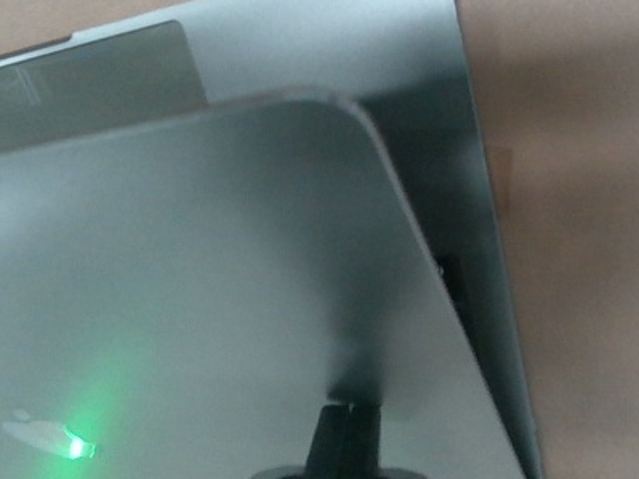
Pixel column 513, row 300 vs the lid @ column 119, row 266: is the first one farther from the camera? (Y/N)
Y
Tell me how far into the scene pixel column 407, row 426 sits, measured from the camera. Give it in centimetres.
Close to 16.9 centimetres.
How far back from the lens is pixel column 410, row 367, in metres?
Estimated at 0.150 metres.
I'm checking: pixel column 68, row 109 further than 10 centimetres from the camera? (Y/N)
Y
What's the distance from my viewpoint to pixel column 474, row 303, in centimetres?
I'd say 19.8 centimetres.
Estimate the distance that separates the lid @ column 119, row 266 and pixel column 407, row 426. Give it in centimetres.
I get 8.6 centimetres.
